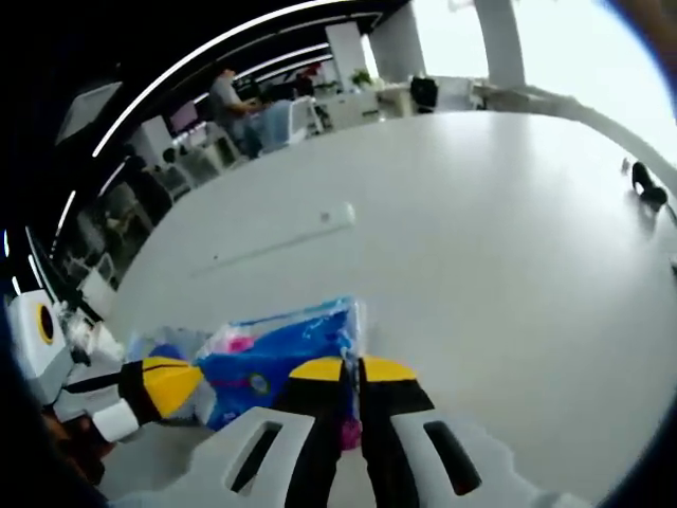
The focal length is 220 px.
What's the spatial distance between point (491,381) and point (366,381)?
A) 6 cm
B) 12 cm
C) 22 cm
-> B
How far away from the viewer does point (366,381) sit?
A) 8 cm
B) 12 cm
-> A
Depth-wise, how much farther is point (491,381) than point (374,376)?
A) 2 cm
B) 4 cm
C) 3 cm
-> B
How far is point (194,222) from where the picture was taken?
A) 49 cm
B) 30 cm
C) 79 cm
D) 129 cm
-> A
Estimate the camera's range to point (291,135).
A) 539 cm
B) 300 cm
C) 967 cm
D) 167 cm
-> D
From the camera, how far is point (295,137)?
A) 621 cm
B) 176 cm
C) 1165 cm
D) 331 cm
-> B
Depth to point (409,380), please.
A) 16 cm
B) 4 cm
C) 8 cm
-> C
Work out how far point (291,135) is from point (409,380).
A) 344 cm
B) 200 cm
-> B
